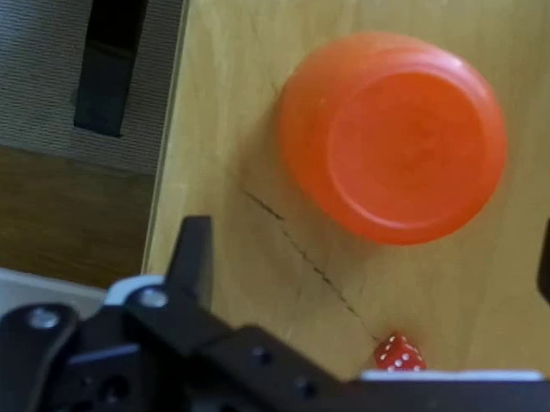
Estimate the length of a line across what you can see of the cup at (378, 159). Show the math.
True size ≈ 5.6 cm
Edges: (344, 228), (435, 46)
Apparent size = √((435 - 344)² + (228 - 46)²) = 203 px
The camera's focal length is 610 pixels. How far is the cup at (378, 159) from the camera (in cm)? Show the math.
Distance from the camera = focal length · true size / apparent size = 610 · 5.6 / 203 = 16.8 cm
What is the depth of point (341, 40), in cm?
23.7
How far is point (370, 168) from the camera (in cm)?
16.8
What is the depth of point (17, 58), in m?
1.03
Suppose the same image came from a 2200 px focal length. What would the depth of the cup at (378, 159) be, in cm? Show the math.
Distance from the camera = focal length · true size / apparent size = 2200 · 5.6 / 203 = 60.7 cm
